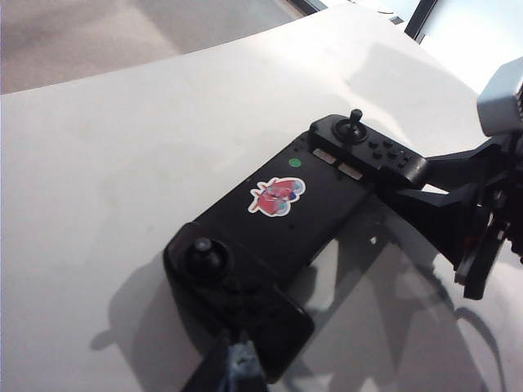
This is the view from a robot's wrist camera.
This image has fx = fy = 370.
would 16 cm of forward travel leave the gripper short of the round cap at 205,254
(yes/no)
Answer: no
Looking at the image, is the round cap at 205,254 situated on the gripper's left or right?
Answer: With the gripper as reference, the round cap at 205,254 sits to the left.
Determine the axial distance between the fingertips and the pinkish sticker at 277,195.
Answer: The along-axis distance from the fingertips to the pinkish sticker at 277,195 works out to 18.3 cm.
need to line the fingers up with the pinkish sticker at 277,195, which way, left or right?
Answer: Relative to the end effector, the pinkish sticker at 277,195 falls on the right.
